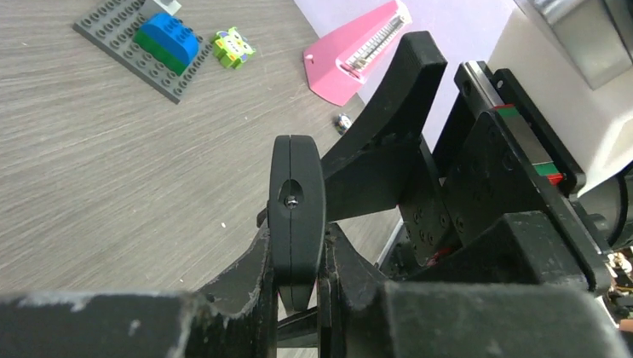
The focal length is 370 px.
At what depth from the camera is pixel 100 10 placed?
0.401 meters

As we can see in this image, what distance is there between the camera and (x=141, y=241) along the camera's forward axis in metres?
0.332

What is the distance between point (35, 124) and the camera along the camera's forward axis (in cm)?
31.1

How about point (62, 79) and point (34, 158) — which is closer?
point (34, 158)

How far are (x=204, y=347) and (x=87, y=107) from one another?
1.280 feet

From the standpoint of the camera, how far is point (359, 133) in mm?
163

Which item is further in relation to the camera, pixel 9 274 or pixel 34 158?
pixel 34 158

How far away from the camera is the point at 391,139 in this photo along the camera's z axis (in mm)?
159

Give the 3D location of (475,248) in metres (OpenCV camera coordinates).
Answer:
(0.045, 0.020, 0.105)

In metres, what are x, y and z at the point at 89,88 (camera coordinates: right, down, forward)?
(-0.227, -0.091, 0.362)

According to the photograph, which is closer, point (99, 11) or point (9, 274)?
point (9, 274)

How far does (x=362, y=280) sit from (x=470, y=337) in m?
0.052

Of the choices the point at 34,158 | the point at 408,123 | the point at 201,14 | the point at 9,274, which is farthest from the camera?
the point at 201,14

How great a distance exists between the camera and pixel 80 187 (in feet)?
1.034

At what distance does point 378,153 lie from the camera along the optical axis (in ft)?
0.538

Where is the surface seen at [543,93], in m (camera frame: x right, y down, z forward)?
(0.075, -0.028, 0.121)

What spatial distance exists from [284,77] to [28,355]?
0.633 metres

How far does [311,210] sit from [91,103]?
360 millimetres

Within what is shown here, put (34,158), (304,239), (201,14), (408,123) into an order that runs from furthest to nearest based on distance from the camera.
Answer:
1. (201,14)
2. (34,158)
3. (408,123)
4. (304,239)

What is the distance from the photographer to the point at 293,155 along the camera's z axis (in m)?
0.090

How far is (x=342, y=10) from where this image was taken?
2.645 ft

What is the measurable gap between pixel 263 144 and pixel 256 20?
272mm

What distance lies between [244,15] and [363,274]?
636 millimetres
